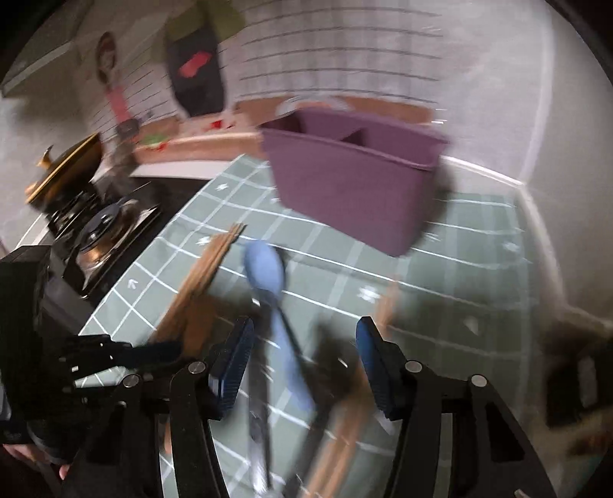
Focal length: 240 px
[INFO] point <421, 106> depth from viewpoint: 21.7 cm
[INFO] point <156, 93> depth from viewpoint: 34.8 cm
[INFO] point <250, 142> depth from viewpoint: 36.0 cm
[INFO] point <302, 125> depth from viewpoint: 26.3 cm
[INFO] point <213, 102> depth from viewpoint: 33.2 cm
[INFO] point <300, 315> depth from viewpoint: 19.1 cm
